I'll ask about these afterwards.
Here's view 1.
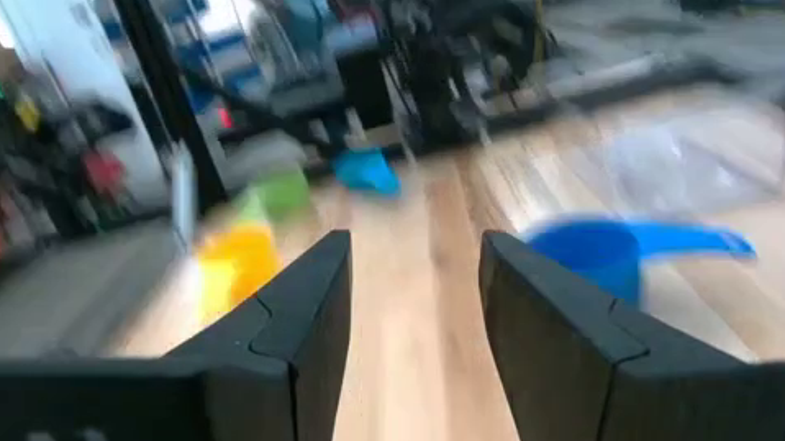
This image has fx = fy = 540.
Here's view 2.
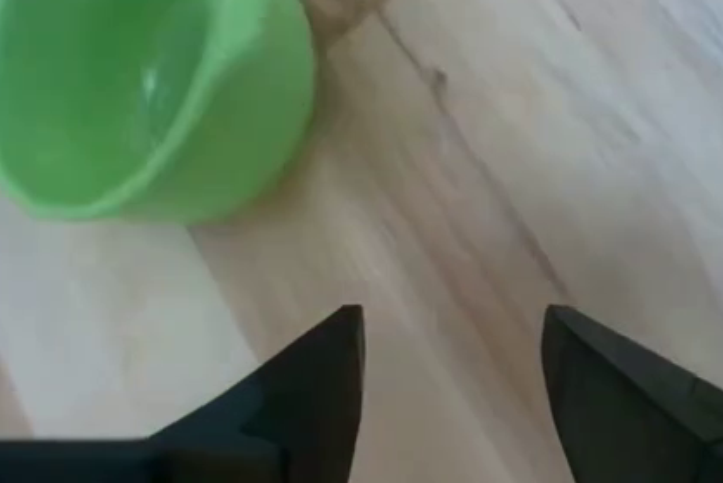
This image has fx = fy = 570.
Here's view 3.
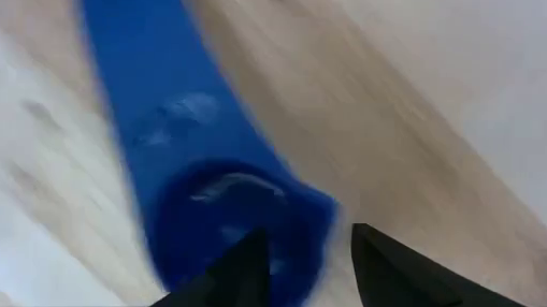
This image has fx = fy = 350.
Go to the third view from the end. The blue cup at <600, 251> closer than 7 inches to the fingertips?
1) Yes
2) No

2)

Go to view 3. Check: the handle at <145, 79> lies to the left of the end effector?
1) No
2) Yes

2)

